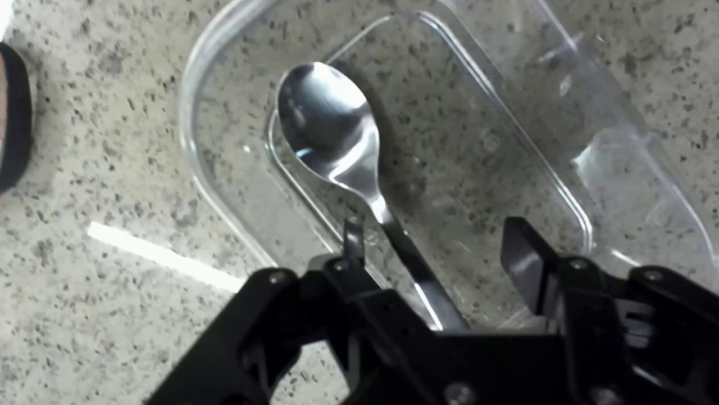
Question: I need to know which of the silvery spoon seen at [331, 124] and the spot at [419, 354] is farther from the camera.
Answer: The silvery spoon seen at [331, 124].

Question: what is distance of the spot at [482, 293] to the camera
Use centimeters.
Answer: The camera is 20.1 cm from the spot at [482, 293].

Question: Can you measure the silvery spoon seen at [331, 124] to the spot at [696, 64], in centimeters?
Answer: Straight line: 16.8 cm.

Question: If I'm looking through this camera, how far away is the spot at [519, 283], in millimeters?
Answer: Somewhere near 153 mm.

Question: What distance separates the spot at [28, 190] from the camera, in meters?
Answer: Around 0.194 m.

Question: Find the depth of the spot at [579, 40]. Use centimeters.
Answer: That's 18.6 cm.

